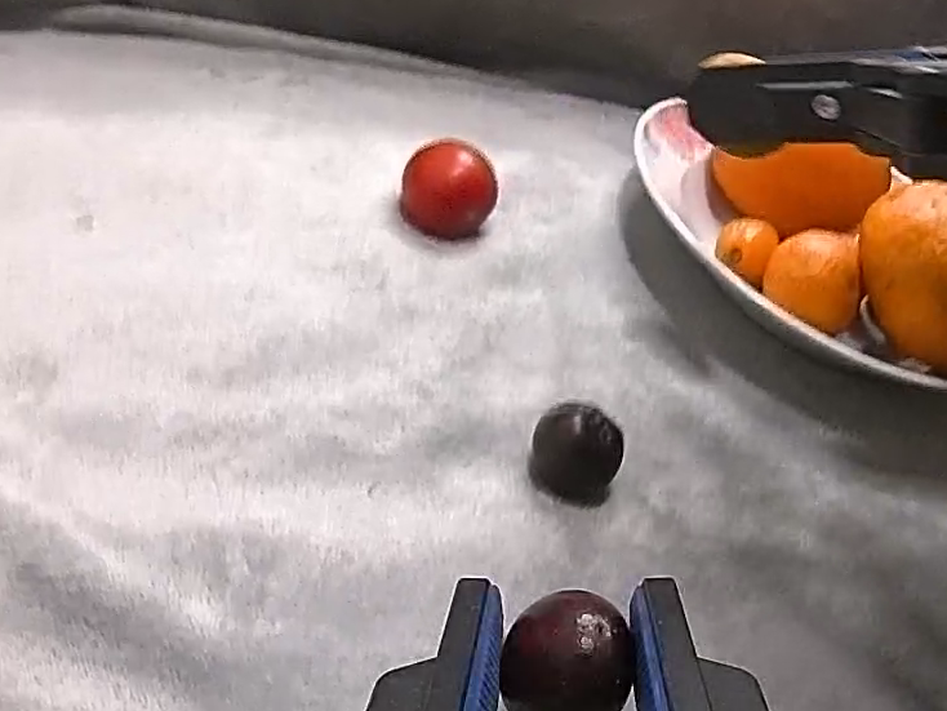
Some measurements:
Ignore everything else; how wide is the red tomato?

approx. 0.032m

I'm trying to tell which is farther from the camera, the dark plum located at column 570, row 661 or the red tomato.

the red tomato

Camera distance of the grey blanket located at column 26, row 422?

approx. 0.160m

